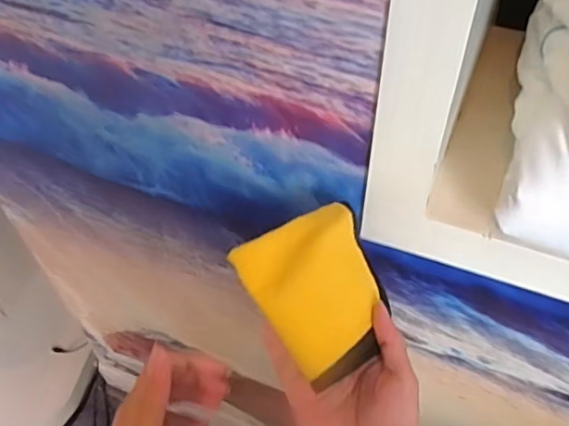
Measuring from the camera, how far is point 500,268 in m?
0.480

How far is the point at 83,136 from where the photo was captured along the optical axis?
56.8 cm

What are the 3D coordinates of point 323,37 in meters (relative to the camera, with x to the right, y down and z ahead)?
(0.027, -0.118, 0.373)

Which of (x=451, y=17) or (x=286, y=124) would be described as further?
(x=286, y=124)

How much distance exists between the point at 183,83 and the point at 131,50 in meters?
0.049

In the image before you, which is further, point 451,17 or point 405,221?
point 405,221

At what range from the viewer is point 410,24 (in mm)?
336

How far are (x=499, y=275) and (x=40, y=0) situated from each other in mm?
449

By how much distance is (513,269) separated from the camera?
0.481 m

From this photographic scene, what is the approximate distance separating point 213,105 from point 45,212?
38.5 cm

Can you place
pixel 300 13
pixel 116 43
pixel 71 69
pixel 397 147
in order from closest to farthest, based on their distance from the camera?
pixel 300 13
pixel 397 147
pixel 116 43
pixel 71 69

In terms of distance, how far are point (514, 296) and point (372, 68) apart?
9.96 inches

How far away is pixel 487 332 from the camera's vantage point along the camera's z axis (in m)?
0.541

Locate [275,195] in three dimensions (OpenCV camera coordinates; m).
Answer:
(-0.008, -0.016, 0.516)

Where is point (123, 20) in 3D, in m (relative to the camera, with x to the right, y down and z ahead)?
(-0.125, -0.149, 0.429)

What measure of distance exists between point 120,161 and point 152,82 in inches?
5.30

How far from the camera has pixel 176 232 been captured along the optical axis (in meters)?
0.650

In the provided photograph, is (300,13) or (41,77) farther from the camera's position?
(41,77)

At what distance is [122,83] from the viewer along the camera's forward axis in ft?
1.600

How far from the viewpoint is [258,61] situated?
41.2 cm

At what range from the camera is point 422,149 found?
40.0cm

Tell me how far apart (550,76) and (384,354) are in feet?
0.777

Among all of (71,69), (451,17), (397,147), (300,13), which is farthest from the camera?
(71,69)
